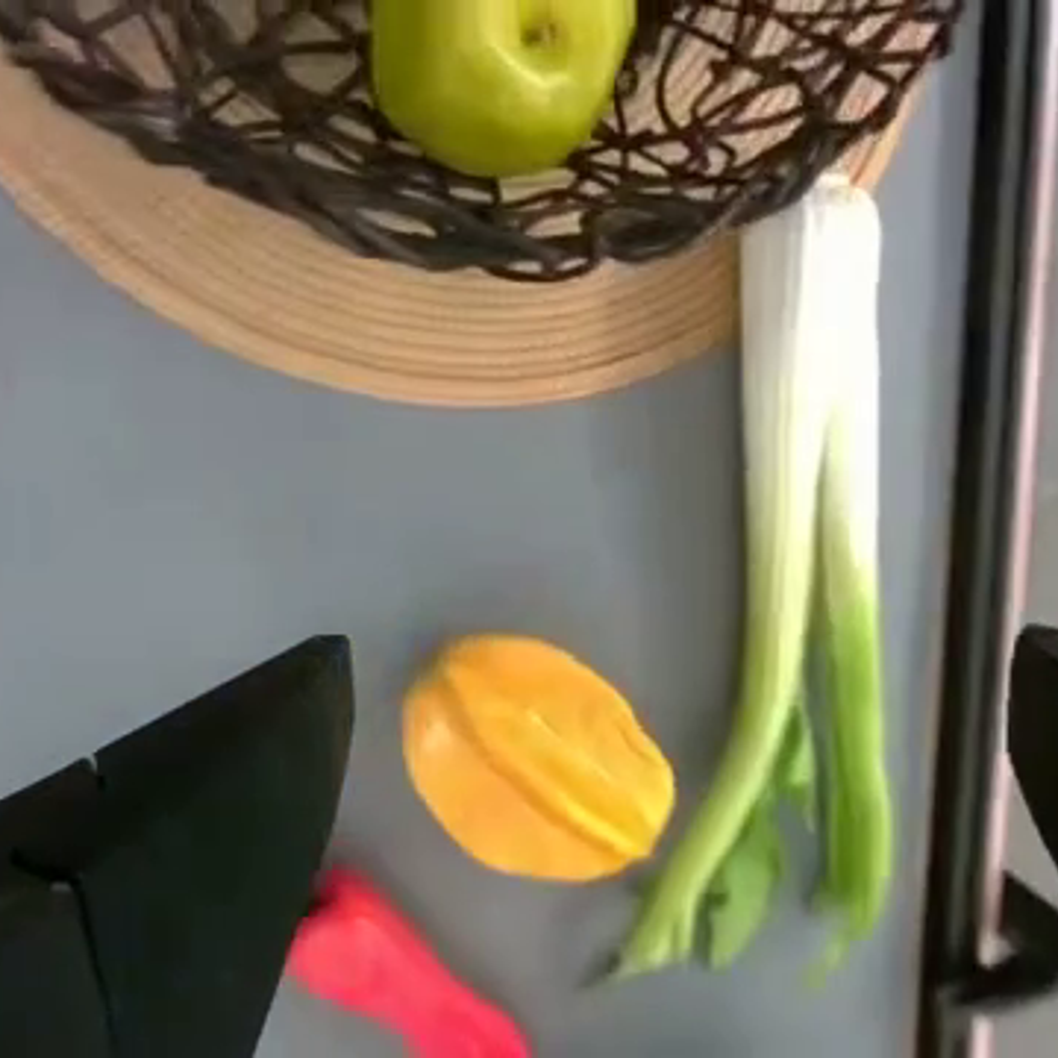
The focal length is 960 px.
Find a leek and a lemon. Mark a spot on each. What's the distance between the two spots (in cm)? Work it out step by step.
Leek: at (806, 559), depth ≈ 35.8 cm
Lemon: at (533, 762), depth ≈ 31.1 cm
Offset in the image plane ≈ 11.7 cm
Depth offset = 35.8 - 31.1 = 4.7 cm
Total distance = √(offset in the image plane² + depth offset²) = √(11.7² + 4.7²) = 12.6 cm
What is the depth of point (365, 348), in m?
0.322
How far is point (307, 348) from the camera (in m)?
0.316
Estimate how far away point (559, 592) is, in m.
0.358
